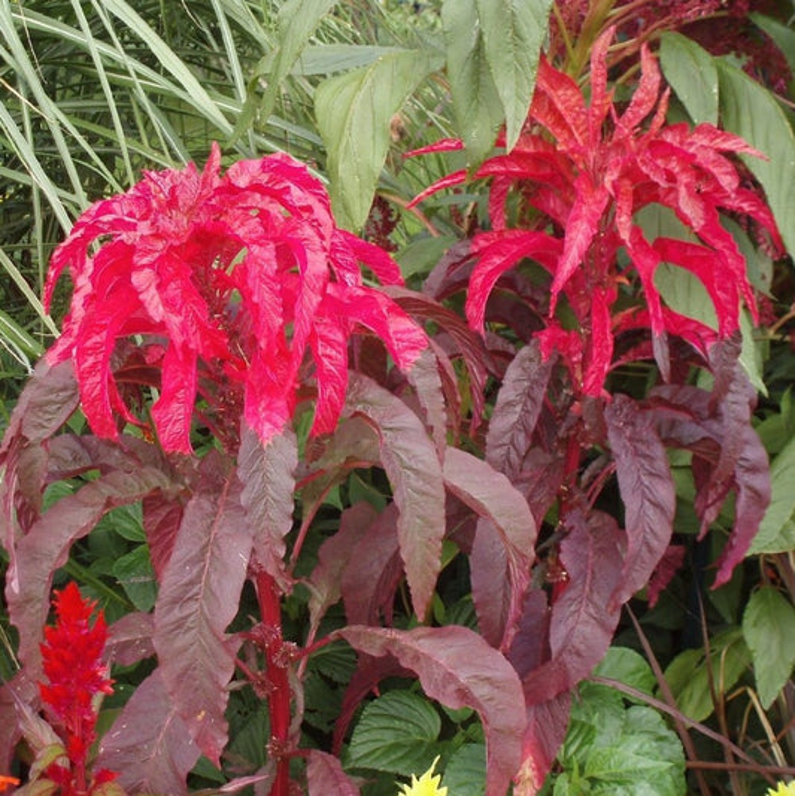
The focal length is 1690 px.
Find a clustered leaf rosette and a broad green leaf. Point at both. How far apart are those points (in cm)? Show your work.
Clustered leaf rosette: at (221, 301), depth: about 119.1 cm
Broad green leaf: at (364, 125), depth: about 139.4 cm
Offset across the image: about 18.4 cm
Depth offset = 139.4 - 119.1 = 20.3 cm
Distance = sqrt(offset across the image^2 + depth offset^2) = sqrt(18.4^2 + 20.3^2) = 27.4 cm
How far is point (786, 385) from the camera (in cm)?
180.7
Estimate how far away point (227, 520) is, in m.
1.160
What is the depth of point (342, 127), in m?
1.394
